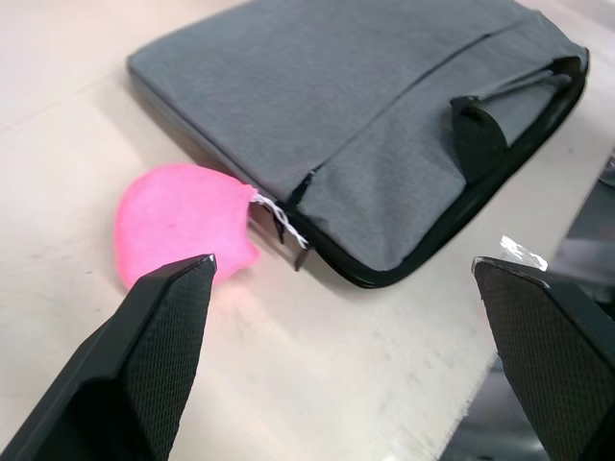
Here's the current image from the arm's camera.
Compute the depth of the point at <351, 175> in camera coordinates. (Unit: m) 0.25 meters
Range to the point at <325, 319>, in m? 0.24 meters
Is the point at <483, 45> further away from the camera than the point at <272, 239>? Reply YES or NO. YES
Where along the depth axis is the point at <256, 53>, counting from the camera, in m? 0.31 meters
depth of the point at <577, 293>
(Unit: m) 0.07 meters
What's the z-distance of the point at <349, 90> from the camera, in m? 0.29 meters
